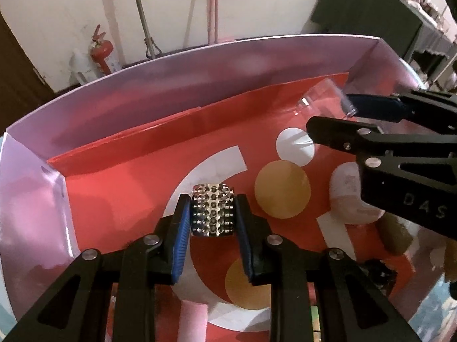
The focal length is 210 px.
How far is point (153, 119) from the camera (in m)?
0.130
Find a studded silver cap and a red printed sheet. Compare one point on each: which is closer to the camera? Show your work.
Studded silver cap: at (213, 214), depth ≈ 10.4 cm
Red printed sheet: at (132, 189), depth ≈ 13.3 cm
Comparison: 10.4 < 13.3
Closer to the camera: studded silver cap
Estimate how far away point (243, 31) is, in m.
1.135
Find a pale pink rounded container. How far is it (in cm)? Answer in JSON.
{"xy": [346, 191], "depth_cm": 11.1}
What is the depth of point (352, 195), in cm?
10.8
